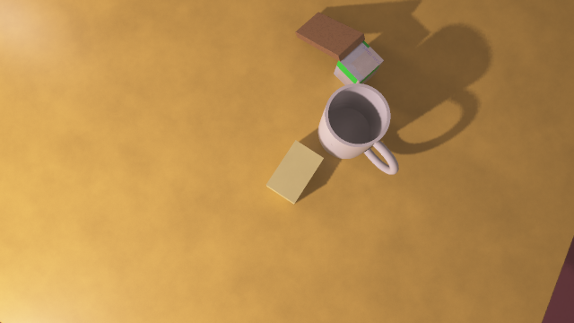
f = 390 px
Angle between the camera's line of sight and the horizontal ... 82 deg
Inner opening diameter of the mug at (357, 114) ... 0.064 metres
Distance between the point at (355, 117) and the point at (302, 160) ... 0.094 metres
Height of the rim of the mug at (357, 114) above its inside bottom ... 0.080 metres
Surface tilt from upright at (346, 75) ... 1 deg
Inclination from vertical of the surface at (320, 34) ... 58 deg
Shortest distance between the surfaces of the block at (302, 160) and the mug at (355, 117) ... 0.014 metres
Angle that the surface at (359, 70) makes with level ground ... 0 deg
